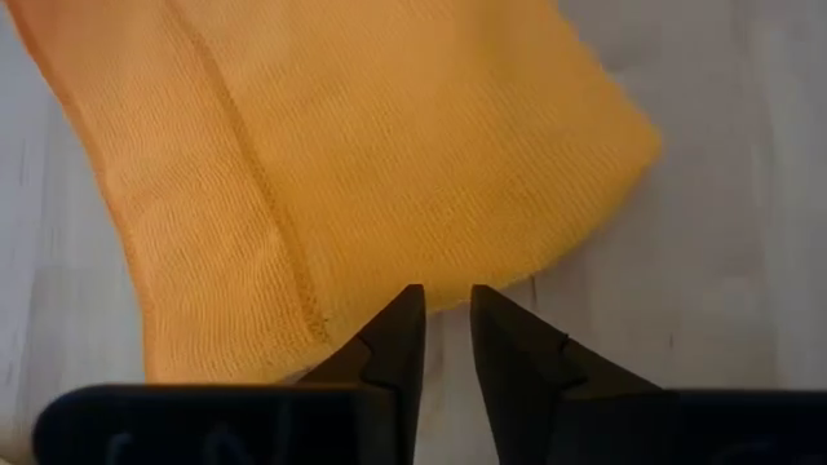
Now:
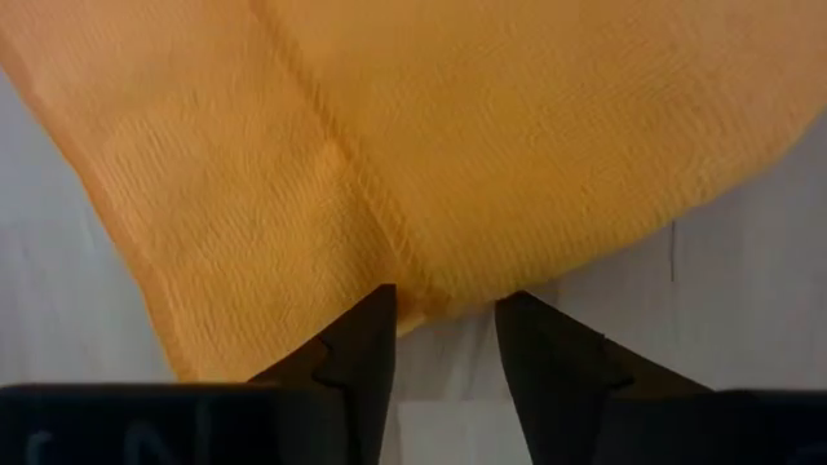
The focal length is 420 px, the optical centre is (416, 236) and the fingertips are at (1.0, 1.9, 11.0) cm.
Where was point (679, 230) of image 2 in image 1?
[537, 284]
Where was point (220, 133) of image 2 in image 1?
[211, 212]
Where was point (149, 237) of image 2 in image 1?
[156, 282]
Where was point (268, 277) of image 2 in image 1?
[222, 309]
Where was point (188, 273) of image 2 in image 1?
[174, 308]
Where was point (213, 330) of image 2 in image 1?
[176, 351]
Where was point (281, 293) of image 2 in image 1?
[229, 323]
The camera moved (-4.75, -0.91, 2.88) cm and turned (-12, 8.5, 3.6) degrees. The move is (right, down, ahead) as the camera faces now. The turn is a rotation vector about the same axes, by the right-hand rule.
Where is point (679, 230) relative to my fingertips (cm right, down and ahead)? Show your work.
Match in image 1: (537, 284)
Lens distortion: small
Without the rotation = (537, 284) rotated by (12, -8.5, -3.6) degrees = (472, 190)
Disparity in x = 472 - 679 = -207 px
Pixels from centre = 472 - 416 = 56 px
Depth = (focal length * move right - pixels from centre * move ahead) / disparity = (420 * (-4.75) - 56 * 2.88) / (-207) = (-1995 - 161.28) / (-207) = -2156.28 / (-207) = 10.4 cm
Right of the camera = (x - centre x) * depth / focal length = (679 - 416) * 10.4 / 420 = 6.5 cm
Down from the camera = (y - centre y) * depth / focal length = (230 - 236) * 10.4 / 420 = -0.1 cm
From the fingertips = (right, down, depth) - fingertips = (6.5, -0.1, 10.4) - (1.0, 1.9, 11.0) = (5.5, -2.0, -0.6) cm
Is that point where the fingertips would close? no
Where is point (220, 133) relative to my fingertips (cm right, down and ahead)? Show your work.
Match in image 1: (211, 212)
Lens distortion: small
Without the rotation = (211, 212) rotated by (12, -8.5, -3.6) degrees = (114, 132)
Disparity in x = 114 - 220 = -106 px
Pixels from centre = 114 - 416 = -302 px
Depth = (focal length * move right - pixels from centre * move ahead) / disparity = (420 * (-4.75) - (-302) * 2.88) / (-106) = (-1995 - (-869.76)) / (-106) = -1125.24 / (-106) = 10.6 cm
Right of the camera = (x - centre x) * depth / focal length = (220 - 416) * 10.6 / 420 = -4.9 cm
Down from the camera = (y - centre y) * depth / focal length = (133 - 236) * 10.6 / 420 = -2.6 cm
From the fingertips = (right, down, depth) - fingertips = (-4.9, -2.6, 10.6) - (1.0, 1.9, 11.0) = (-5.9, -4.5, -0.4) cm
Is that point where the fingertips would close? no
